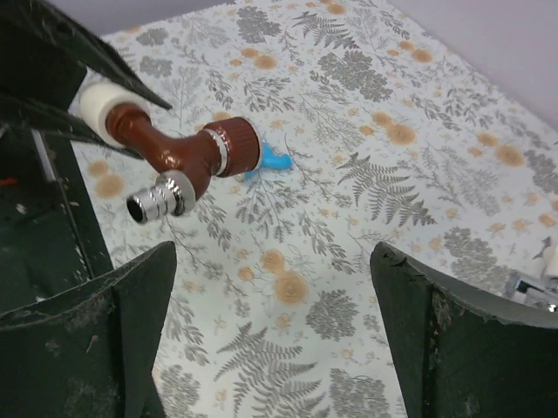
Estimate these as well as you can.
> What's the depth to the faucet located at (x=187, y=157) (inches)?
7.4 inches
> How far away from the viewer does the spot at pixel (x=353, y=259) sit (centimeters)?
43.6 centimeters
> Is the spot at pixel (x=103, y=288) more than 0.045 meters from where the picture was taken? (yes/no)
yes
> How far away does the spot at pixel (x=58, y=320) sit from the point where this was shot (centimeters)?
7.3 centimeters
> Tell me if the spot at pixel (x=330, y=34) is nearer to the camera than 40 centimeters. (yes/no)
no
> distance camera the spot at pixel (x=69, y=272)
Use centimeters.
41.3 centimeters
